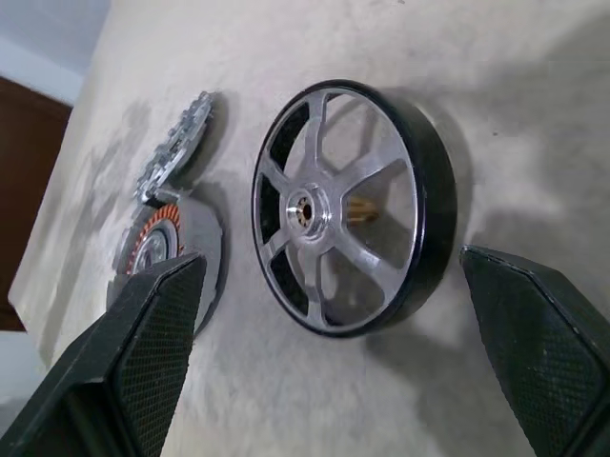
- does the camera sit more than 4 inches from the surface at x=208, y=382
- yes
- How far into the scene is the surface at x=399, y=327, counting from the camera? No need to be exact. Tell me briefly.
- From where the picture was taken, the surface at x=399, y=327 is about 0.13 meters away.
